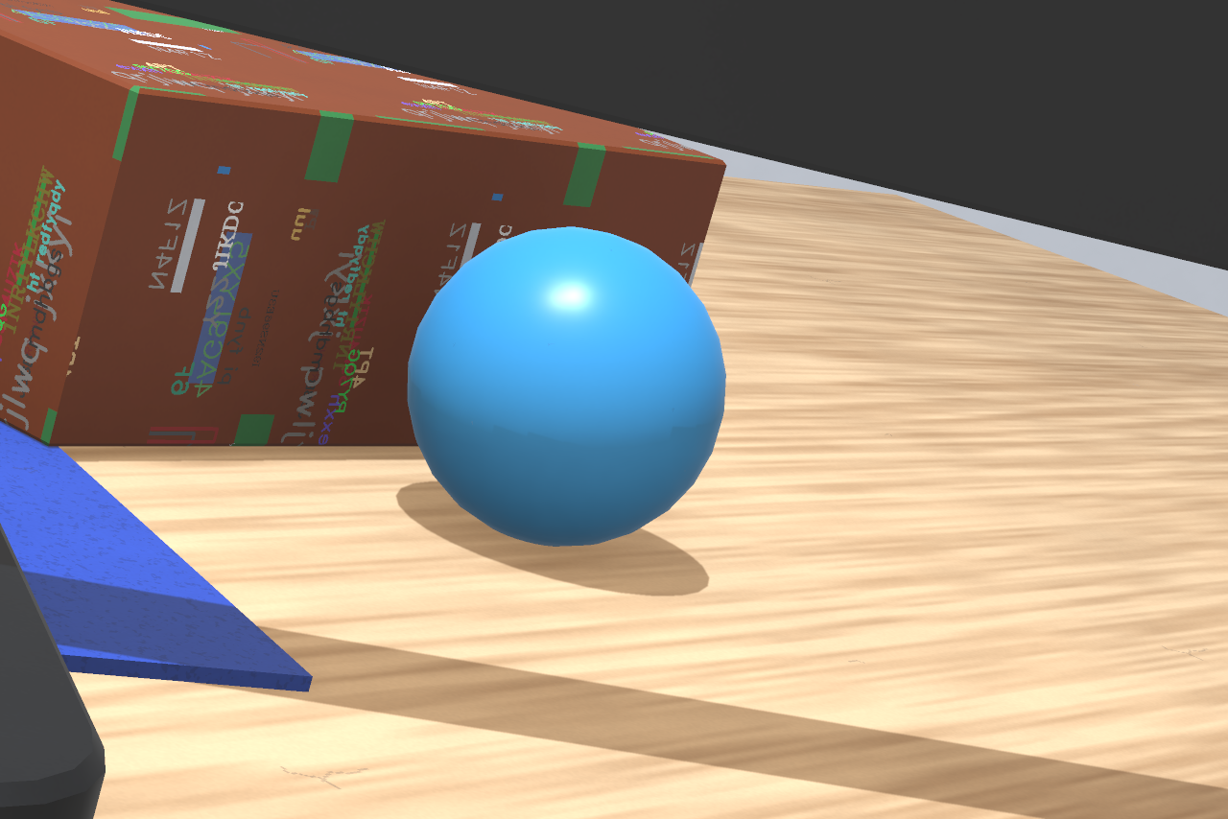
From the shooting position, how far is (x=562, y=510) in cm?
54.8

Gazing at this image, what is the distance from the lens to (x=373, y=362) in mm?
586

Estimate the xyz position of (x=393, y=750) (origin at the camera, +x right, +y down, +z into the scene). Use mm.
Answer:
(-30, 47, 437)

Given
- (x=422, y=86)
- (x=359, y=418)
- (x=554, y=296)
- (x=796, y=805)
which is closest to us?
(x=796, y=805)

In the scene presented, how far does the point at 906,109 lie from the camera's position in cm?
44.7

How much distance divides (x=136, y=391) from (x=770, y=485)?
17.6 centimetres

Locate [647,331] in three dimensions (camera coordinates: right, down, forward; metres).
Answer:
(0.006, -0.013, 0.544)

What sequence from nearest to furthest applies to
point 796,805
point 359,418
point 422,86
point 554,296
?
point 796,805
point 554,296
point 359,418
point 422,86

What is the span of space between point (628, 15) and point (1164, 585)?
29.7 cm

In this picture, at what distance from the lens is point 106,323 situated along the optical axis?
530mm

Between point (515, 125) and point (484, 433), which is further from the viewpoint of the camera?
point (515, 125)

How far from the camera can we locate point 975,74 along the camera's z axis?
17.68 inches

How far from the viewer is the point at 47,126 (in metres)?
0.53

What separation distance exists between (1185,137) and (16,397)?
0.657 ft

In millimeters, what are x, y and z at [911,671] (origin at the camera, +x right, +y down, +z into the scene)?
(52, 46, 557)

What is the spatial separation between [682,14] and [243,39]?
20.4cm

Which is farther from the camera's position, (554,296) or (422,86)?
(422,86)

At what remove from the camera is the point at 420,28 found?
421 millimetres

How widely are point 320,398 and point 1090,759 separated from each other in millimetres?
153

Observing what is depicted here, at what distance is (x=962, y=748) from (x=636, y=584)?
0.237 feet

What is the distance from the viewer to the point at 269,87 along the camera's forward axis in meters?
0.56

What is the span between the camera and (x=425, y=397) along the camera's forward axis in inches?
21.74

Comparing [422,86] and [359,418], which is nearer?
[359,418]
